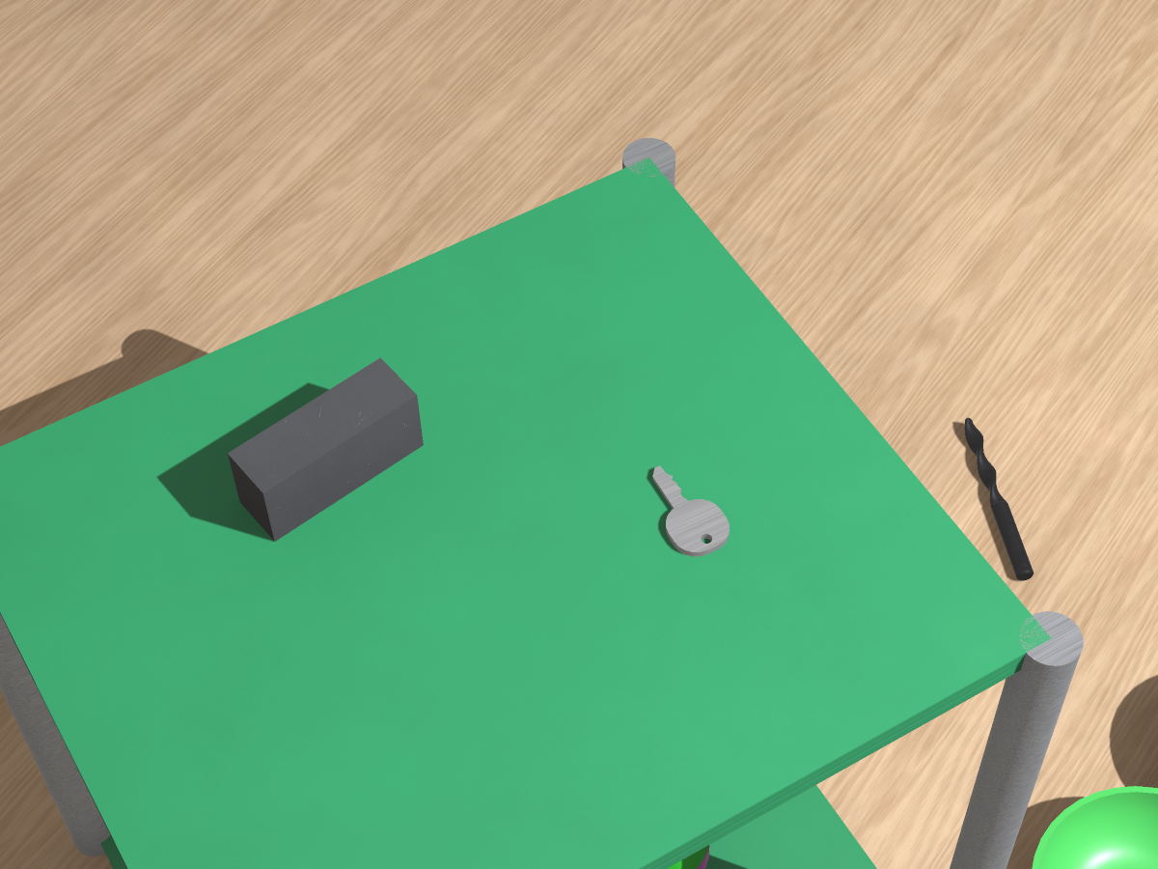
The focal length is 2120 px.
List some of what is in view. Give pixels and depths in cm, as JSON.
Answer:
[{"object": "block", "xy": [326, 449], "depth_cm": 74.5}]

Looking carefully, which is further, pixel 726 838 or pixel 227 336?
pixel 227 336

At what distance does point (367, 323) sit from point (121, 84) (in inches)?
22.52

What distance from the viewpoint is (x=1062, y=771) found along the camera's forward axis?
103.4 cm

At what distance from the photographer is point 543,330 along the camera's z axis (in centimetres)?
81.4

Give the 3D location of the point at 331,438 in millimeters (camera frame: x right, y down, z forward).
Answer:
(-87, 2, 747)

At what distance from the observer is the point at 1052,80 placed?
1.311 metres

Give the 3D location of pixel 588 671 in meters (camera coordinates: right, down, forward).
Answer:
(0.003, 0.081, 0.726)

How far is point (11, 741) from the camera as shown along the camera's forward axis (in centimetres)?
105.3

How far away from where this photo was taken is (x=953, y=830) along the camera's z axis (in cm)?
101.7

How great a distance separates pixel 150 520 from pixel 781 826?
1.249ft

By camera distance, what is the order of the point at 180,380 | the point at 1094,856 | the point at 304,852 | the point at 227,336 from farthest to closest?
the point at 227,336
the point at 1094,856
the point at 180,380
the point at 304,852

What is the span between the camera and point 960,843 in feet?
2.817

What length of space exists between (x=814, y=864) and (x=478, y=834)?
344mm

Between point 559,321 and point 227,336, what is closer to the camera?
point 559,321

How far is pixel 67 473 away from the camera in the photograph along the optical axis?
30.62 inches

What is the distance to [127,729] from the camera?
715 mm

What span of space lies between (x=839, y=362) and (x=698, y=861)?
12.96 inches
